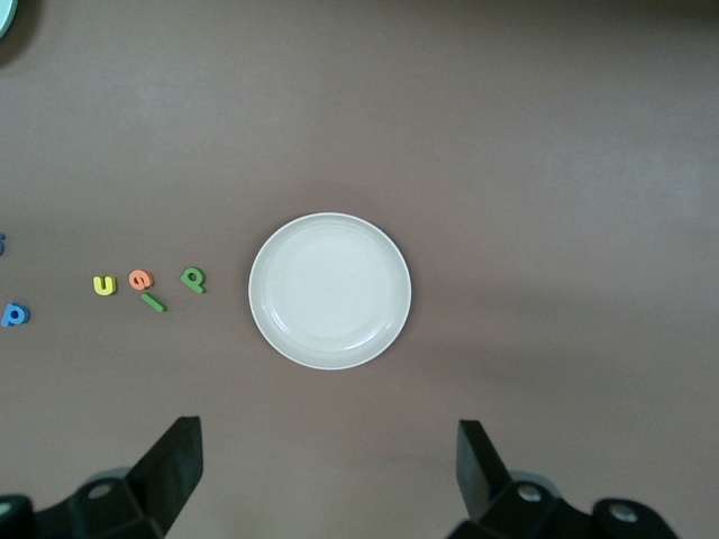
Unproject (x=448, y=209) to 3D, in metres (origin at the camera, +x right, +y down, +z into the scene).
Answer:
(0.106, -0.076, 0.533)

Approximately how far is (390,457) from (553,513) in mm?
543

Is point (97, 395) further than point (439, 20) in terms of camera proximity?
Yes

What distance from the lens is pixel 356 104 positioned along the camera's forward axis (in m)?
0.51

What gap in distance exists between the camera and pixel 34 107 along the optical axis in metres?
0.51

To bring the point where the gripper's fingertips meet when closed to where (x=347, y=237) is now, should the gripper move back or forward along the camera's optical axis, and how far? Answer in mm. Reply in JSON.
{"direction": "forward", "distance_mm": 370}

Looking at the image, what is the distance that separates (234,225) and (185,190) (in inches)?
2.81

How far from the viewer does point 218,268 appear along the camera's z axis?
550 mm

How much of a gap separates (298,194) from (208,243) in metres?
0.13

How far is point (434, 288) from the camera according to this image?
0.55m

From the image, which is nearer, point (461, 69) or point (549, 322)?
point (461, 69)

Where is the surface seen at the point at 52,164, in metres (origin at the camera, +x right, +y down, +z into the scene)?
(-0.378, -0.130, 0.525)

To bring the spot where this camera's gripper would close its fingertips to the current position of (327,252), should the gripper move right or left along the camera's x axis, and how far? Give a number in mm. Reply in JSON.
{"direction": "left", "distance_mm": 32}

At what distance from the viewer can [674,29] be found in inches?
19.41

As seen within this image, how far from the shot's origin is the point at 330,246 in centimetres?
53.9

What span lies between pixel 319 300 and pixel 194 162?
8.93 inches

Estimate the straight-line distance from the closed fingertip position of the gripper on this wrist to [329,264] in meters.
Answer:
0.39

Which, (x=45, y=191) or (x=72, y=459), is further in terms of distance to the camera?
(x=72, y=459)

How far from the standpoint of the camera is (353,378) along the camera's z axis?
579 mm

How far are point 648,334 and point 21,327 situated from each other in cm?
82.2

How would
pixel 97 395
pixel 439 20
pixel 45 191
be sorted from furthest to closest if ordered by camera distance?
pixel 97 395 > pixel 45 191 > pixel 439 20

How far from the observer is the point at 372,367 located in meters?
0.57

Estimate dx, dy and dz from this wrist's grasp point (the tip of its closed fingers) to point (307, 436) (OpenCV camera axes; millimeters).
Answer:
(-65, 167, 432)

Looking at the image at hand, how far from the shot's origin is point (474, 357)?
1.872 ft

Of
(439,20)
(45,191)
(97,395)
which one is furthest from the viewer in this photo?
(97,395)

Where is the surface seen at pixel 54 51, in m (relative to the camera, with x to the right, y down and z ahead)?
(-0.358, -0.256, 0.501)

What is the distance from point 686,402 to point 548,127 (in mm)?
415
